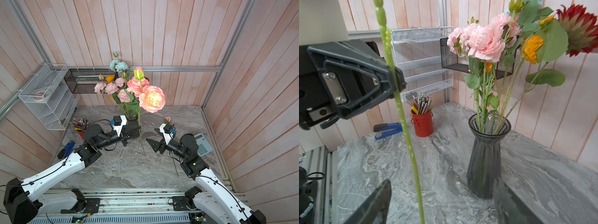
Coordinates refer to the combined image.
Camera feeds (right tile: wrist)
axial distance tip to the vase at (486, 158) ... 7.6 inches
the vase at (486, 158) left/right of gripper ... Right
